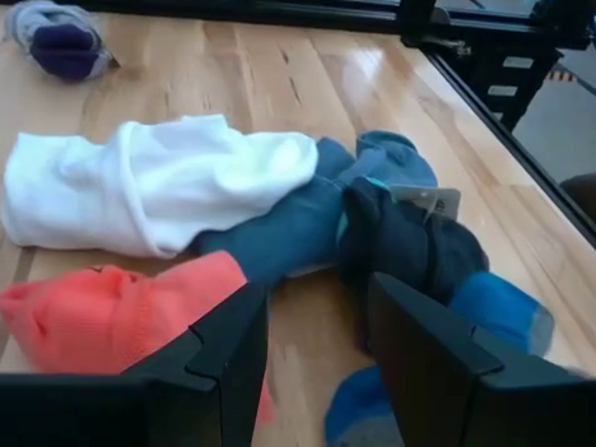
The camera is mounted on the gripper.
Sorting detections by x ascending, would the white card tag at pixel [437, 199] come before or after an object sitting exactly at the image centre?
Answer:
After.
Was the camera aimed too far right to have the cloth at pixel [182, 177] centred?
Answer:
Yes.
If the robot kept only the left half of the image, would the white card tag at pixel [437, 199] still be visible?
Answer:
No.
